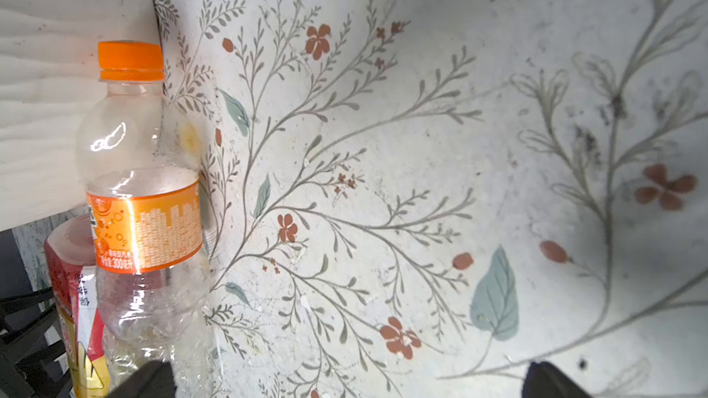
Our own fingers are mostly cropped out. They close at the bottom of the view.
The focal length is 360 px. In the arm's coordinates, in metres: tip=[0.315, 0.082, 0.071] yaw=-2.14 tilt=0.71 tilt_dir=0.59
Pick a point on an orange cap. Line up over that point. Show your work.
Orange cap: at (128, 59)
Going straight down, the gripper lands at: (443, 286)
Gap right in the picture ~ -0.154 m
Gap up in the picture ~ 0.085 m
Picture right, in the arm's axes = (cos(yaw), sin(yaw)) = (cos(-2.14), sin(-2.14)) = (-0.539, -0.842)
Picture up, in the arm's axes = (-sin(yaw), cos(yaw)) = (0.842, -0.539)
Move = gap right * picture right + gap up * picture up = -0.154 * (-0.539, -0.842) + 0.085 * (0.842, -0.539) = (0.155, 0.084) m
Goal = tip + move = (0.315, 0.082) + (0.155, 0.084) = (0.470, 0.166) m
Distance to move = sqrt(0.155**2 + 0.084**2) = 0.176 m
Lined up before the move (within 0.02 m)? 0.176 >= 0.02, so no
